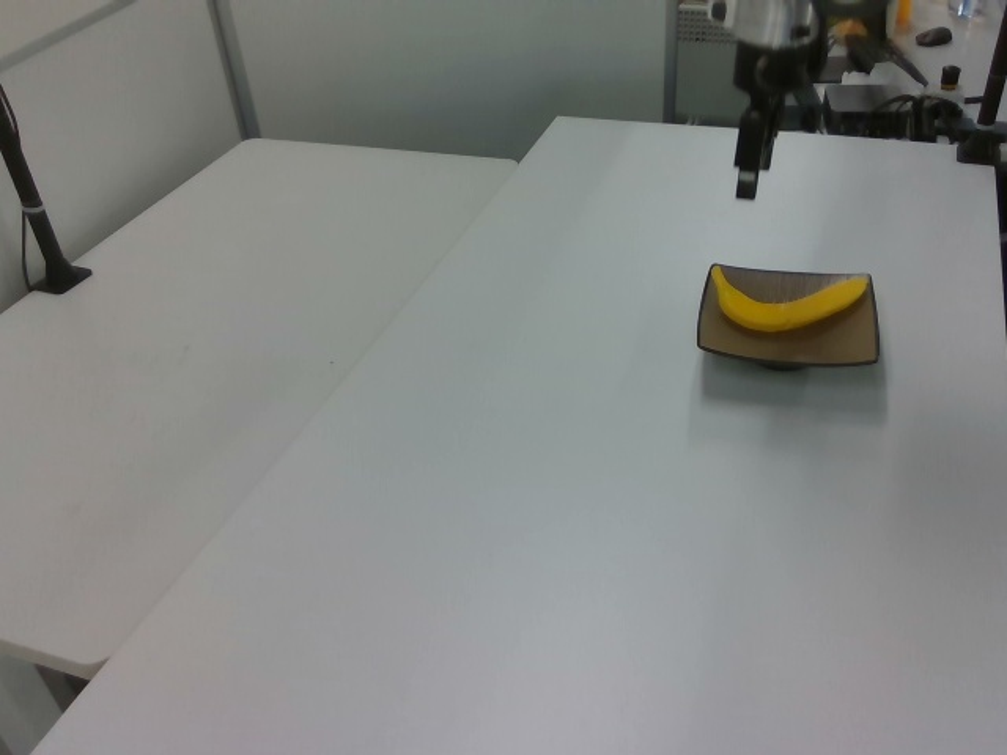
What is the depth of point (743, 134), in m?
1.03
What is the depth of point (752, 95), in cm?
103.5
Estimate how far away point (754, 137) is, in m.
1.03
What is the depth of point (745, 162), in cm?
104.3
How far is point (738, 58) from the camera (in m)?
1.04
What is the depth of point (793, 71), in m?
1.02
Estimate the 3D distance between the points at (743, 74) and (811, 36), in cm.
7.6
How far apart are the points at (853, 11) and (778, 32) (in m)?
0.12
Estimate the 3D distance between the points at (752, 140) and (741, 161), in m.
0.03
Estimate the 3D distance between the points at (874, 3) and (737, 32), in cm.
18.2
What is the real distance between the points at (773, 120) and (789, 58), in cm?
7.1
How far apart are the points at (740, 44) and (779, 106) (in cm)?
8.4
